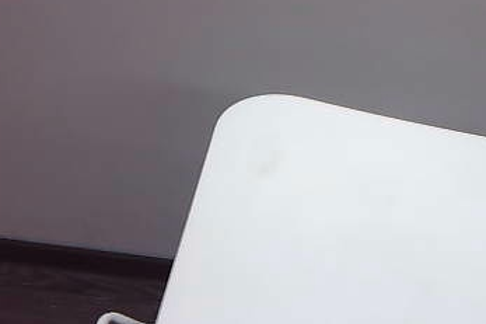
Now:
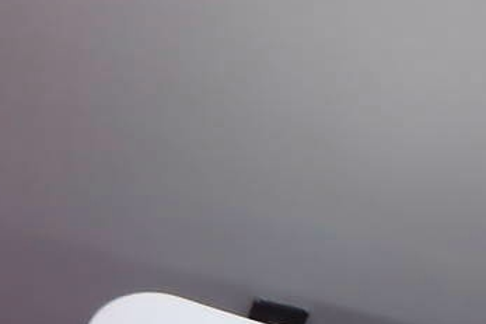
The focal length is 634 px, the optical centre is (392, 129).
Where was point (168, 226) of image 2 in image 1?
[281, 59]
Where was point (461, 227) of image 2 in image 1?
out of view
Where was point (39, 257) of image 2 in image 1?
[165, 104]
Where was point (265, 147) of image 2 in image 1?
out of view
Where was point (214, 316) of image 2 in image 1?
[342, 111]
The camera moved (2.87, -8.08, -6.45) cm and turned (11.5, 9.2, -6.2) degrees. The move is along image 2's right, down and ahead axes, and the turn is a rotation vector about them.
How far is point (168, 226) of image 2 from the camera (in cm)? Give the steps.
Same point in image 1: (281, 59)
Lens distortion: small
Without the rotation = (281, 59) rotated by (-11.5, -9.2, 6.2) degrees = (174, 169)
Shift in y = 169 − 226 = -57 px
Pixels from centre = 169 − 129 = 40 px
Depth = (focal length × move down − pixels from centre × move ahead) / shift = (634 × (-8.08) − 40 × (-6.45)) / (-57) = (-5122.72 − (-258)) / (-57) = -4864.72 / (-57) = 85.3 cm
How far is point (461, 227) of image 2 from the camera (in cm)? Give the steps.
Same point in image 1: out of view, so can't triangulate
Depth ≈ 89.4 cm
